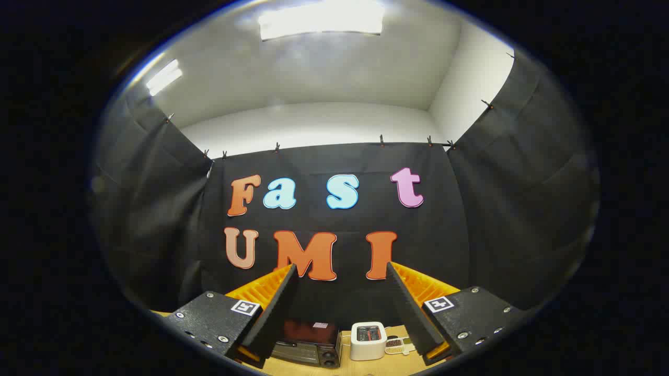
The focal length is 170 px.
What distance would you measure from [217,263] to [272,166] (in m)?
0.84

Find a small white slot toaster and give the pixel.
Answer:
(368, 341)

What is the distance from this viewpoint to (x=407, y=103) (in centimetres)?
201.0

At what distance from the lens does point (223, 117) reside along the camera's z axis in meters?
2.12

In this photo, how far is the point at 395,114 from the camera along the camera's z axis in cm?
195.9

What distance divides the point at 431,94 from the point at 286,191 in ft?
7.95

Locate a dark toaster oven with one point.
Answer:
[308, 344]

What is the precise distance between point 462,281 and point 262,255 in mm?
1105

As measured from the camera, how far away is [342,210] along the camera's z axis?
2.907ft

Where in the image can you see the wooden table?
[365, 368]

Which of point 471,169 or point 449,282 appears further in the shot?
point 471,169

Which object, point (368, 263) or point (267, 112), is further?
point (267, 112)

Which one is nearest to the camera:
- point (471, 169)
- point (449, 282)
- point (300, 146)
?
point (449, 282)

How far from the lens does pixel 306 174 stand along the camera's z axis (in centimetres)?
101.5

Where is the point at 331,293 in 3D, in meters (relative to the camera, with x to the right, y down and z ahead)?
(-0.040, 0.540, 0.694)

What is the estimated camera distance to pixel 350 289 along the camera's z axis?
0.70m

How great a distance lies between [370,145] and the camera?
1088mm

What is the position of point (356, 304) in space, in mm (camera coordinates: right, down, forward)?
(77, 598, 656)

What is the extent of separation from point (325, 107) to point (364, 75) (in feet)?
2.40

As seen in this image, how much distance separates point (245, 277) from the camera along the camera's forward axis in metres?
0.76
